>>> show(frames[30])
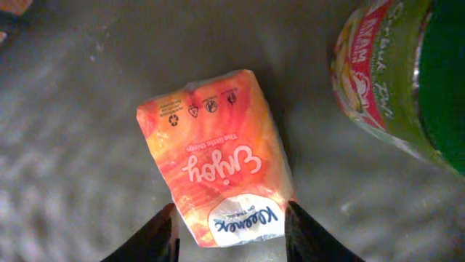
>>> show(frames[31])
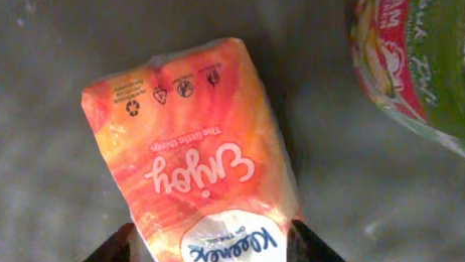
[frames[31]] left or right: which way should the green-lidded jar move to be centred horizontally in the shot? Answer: left
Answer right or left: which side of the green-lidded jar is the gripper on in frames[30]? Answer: left
